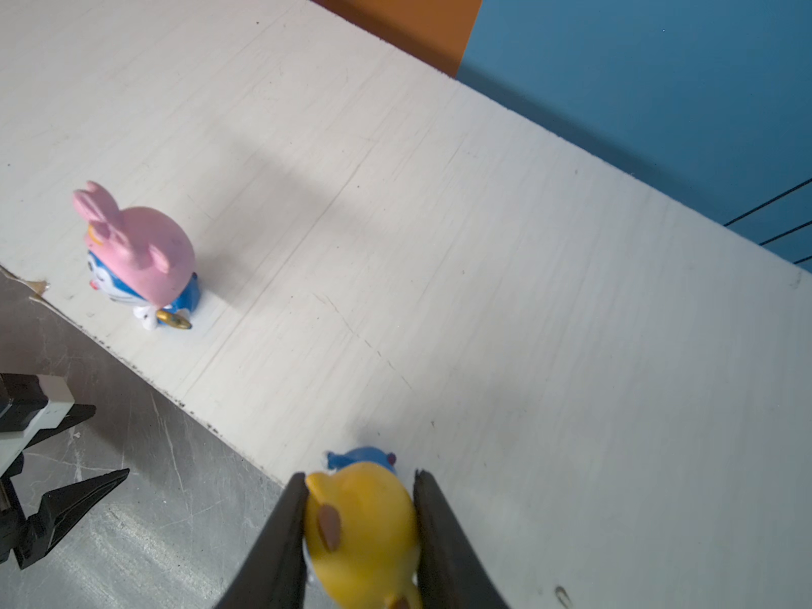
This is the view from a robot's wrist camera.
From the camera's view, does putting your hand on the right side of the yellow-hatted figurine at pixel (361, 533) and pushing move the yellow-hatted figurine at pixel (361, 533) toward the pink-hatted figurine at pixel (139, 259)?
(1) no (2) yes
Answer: 2
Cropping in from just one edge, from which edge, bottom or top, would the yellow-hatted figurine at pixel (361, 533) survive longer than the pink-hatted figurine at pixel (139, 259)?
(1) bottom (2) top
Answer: 2
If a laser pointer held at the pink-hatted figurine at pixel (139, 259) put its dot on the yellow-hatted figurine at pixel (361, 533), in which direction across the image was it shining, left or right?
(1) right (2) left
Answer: 1
